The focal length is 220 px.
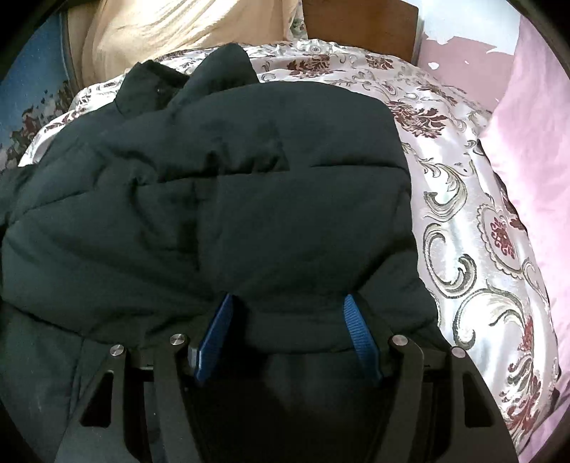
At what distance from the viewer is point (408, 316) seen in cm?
10.2

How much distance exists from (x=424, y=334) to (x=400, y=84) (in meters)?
0.692

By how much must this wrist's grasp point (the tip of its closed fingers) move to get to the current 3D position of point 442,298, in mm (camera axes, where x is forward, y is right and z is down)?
(1, 117, 7)

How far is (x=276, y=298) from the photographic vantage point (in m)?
0.108

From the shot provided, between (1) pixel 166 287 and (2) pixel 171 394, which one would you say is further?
(1) pixel 166 287

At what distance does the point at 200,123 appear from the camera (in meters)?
0.127

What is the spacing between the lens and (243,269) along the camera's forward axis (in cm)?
10.6

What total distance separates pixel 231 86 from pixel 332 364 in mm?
279

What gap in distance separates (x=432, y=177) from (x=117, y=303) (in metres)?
0.298

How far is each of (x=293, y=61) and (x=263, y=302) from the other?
0.567 metres

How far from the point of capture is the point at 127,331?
8.5 centimetres

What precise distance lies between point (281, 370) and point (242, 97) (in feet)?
0.591

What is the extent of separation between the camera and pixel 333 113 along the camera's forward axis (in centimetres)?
13.9

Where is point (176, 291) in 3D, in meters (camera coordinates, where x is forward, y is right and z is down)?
(0.102, -0.057, 0.027)

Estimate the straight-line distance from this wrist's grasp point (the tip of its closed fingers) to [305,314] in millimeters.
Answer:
23

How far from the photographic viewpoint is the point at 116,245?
9.6 centimetres

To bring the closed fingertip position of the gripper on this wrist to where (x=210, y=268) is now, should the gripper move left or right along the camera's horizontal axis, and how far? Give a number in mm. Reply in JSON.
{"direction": "left", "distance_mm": 40}

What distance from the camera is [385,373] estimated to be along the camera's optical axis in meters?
0.059

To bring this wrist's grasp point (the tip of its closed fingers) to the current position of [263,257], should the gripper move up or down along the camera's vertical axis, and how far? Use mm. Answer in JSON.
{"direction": "up", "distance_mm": 28}

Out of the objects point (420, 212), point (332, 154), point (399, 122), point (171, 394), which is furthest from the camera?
point (399, 122)

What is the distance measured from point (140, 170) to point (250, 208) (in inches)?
3.17

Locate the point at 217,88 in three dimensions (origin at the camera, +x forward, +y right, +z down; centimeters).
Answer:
(20.0, -7.9, -17.5)

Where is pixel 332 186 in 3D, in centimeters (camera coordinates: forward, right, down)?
(11.7, 2.6, -3.0)

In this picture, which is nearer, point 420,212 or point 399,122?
point 420,212

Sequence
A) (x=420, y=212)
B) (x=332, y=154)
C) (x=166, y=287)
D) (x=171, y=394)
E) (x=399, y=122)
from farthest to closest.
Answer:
(x=399, y=122), (x=420, y=212), (x=332, y=154), (x=166, y=287), (x=171, y=394)

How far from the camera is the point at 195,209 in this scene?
11.3 cm

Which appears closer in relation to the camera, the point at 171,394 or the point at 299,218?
the point at 171,394
